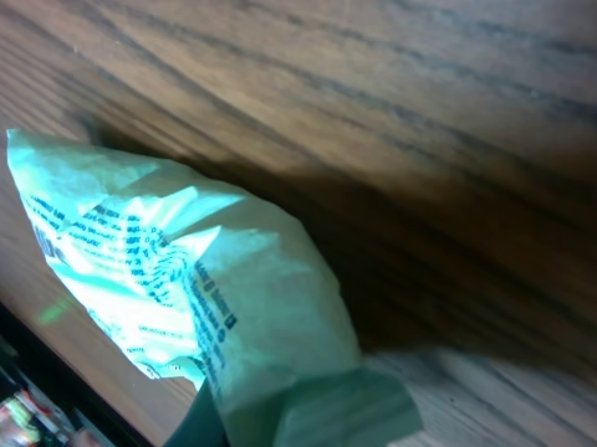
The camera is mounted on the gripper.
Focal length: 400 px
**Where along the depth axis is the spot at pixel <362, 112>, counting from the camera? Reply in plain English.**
In this image, the depth of the spot at pixel <362, 112> is roughly 64mm.

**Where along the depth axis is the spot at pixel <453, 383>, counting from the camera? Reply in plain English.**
In this image, the depth of the spot at pixel <453, 383> is roughly 86mm.

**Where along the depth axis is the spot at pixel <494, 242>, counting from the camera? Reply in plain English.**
In this image, the depth of the spot at pixel <494, 242> is roughly 63mm.

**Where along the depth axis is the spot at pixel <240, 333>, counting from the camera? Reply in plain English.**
In this image, the depth of the spot at pixel <240, 333> is roughly 70mm.

